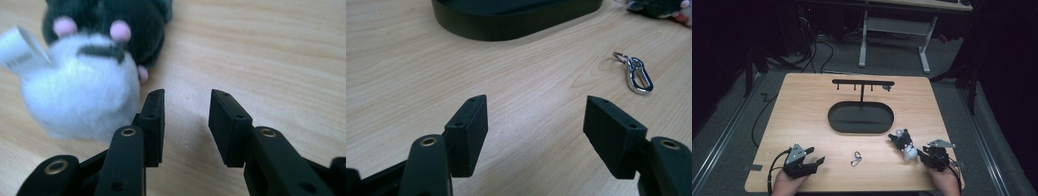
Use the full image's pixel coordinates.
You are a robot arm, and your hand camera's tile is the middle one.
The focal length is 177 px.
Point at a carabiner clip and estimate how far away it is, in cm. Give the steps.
Location: (636, 74)
Edge pixels: (626, 55), (645, 94)
Apparent span = √((645 − 626)² + (94 − 55)²) = 43 px
Physical span ≈ 4.4 cm
Depth = focal length × physical span ÷ apparent span = 177 × 4.4 ÷ 43 = 18.1 cm
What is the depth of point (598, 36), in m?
0.238
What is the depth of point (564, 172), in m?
0.121
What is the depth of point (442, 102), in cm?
14.8
